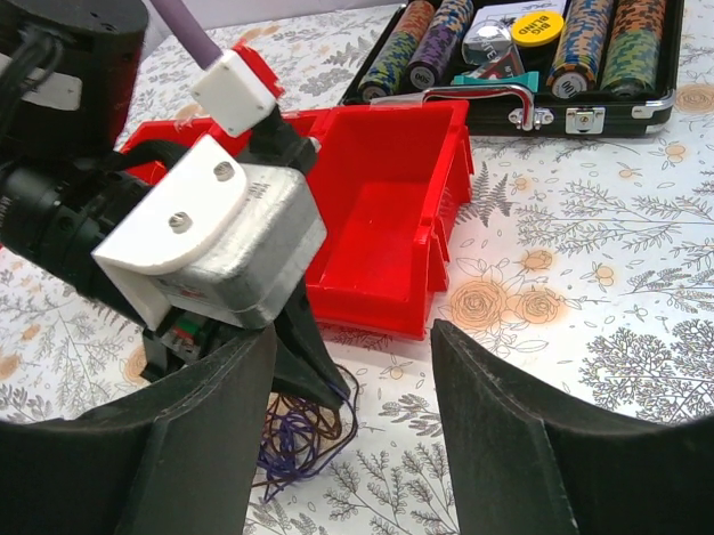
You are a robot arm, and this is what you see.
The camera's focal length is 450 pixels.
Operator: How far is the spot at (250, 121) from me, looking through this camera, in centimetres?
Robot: 12.6 centimetres
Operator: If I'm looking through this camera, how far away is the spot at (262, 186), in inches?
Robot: 4.7 inches
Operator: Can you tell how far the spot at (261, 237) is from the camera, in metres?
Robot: 0.112 metres
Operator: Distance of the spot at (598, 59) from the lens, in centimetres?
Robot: 38.6 centimetres
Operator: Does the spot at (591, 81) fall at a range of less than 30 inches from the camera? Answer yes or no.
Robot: Yes
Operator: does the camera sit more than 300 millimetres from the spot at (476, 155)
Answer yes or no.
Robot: Yes
